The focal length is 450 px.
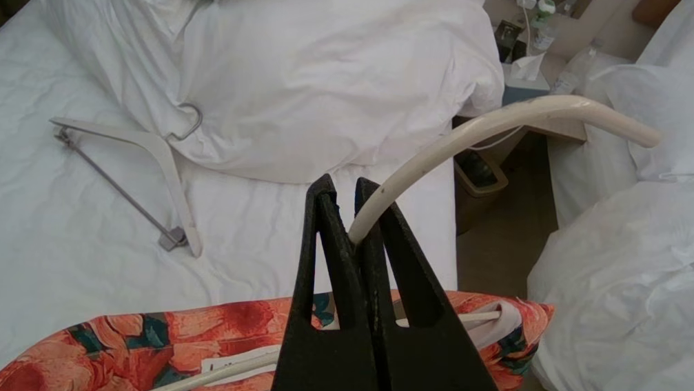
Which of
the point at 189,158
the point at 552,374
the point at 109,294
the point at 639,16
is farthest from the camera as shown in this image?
the point at 639,16

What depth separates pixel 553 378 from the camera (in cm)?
110.5

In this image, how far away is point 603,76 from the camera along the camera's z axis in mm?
1426

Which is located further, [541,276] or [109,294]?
[541,276]

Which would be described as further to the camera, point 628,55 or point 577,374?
point 628,55

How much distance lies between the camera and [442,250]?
0.983 metres

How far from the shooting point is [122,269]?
0.788 metres

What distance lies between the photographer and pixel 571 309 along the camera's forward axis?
1.090 m

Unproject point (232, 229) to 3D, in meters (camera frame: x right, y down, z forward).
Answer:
(-0.234, 0.069, 0.890)

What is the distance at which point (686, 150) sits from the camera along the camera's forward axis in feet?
3.858

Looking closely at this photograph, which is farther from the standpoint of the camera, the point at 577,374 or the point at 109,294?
the point at 577,374

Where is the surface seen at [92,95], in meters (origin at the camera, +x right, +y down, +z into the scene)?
(-0.591, -0.232, 1.000)

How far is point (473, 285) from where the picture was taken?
5.220 ft

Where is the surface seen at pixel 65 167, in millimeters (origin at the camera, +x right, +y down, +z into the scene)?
(-581, -59, 882)

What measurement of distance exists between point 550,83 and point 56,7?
4.727 ft

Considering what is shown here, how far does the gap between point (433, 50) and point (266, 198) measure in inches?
18.76

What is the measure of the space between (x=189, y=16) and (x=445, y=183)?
0.682 m

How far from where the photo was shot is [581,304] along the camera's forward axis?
1072 millimetres

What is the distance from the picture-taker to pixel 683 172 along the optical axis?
1.155 metres

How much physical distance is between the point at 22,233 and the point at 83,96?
36.9cm

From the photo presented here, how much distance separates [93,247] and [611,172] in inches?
52.51

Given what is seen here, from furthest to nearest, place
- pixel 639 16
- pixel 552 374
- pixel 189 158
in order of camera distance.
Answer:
pixel 639 16 → pixel 552 374 → pixel 189 158

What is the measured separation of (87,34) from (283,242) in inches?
25.28
